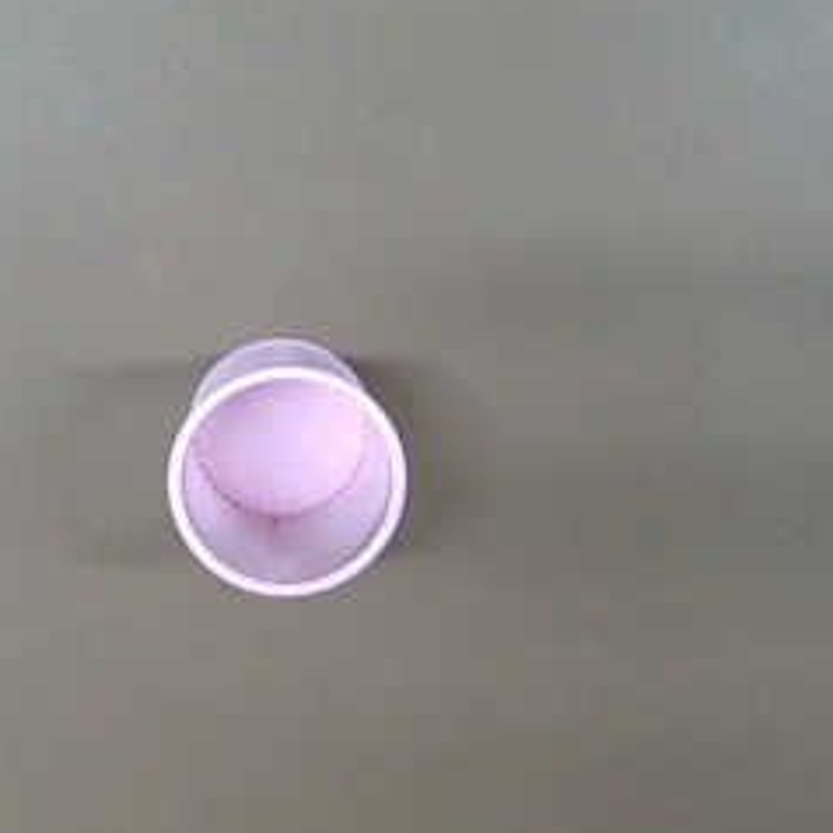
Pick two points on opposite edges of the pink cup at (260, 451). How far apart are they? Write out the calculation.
Real span ≈ 9.5 cm
Endpoints: (199, 390), (370, 560)
Apparent span = sqrt((370 - 199)^2 + (560 - 390)^2) = 241 px
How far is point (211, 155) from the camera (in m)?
0.58
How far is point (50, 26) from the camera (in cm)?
56.8
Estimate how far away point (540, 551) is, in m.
0.62
